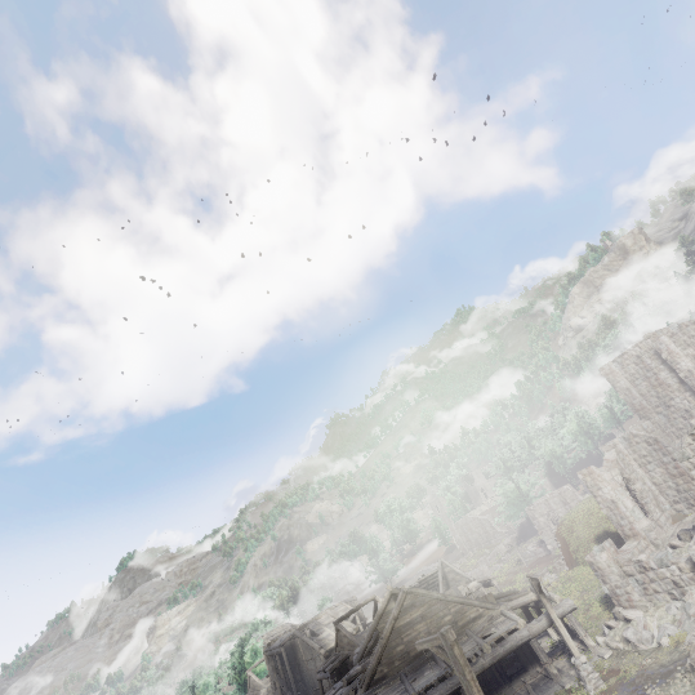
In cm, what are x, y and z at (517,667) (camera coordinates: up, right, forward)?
(-1779, 959, 2331)

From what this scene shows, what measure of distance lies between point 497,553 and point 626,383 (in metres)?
45.4

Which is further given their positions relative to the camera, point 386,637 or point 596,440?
point 596,440

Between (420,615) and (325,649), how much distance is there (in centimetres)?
3176

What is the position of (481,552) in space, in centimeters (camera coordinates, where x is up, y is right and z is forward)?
(-3803, 2529, 7727)

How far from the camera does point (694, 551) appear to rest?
18.5 meters

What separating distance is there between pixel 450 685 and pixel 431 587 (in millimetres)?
32937

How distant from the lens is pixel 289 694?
49807mm

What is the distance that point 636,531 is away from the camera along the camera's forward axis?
24653 millimetres

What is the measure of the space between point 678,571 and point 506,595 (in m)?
11.1

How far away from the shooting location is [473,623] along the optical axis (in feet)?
75.4

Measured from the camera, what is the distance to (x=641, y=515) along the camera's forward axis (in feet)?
81.5

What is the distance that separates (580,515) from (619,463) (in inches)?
277

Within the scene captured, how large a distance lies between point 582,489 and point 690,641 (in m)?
65.4

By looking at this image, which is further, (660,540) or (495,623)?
(660,540)

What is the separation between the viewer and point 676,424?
35.1 metres

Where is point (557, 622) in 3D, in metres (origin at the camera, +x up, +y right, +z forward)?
(-12.59, 9.74, 19.05)

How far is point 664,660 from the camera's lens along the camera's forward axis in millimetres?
17209

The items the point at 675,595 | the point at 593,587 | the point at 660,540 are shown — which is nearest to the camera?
the point at 675,595

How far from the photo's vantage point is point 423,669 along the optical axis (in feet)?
69.8

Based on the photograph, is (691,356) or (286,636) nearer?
(691,356)

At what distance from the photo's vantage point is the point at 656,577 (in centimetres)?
2026

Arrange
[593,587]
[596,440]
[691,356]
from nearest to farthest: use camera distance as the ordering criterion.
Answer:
[593,587] → [691,356] → [596,440]
